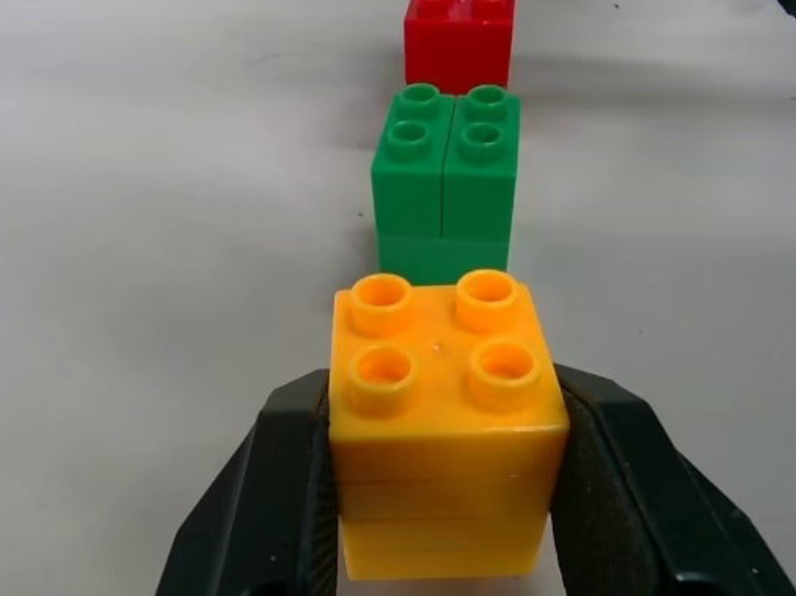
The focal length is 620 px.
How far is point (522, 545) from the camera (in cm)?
9.9
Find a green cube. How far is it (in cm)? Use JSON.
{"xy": [407, 165], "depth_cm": 13.2}
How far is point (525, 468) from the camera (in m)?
0.083
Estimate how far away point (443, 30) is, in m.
0.174
